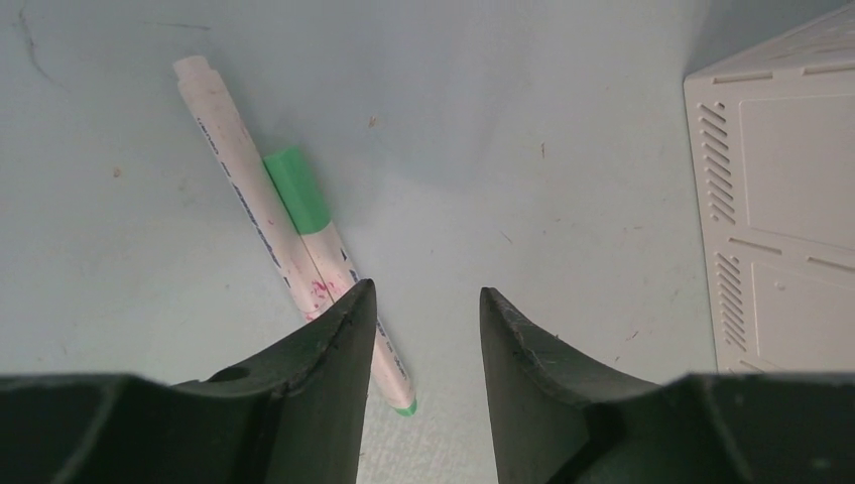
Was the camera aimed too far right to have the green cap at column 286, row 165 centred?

Yes

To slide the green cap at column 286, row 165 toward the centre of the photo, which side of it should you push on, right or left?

Left

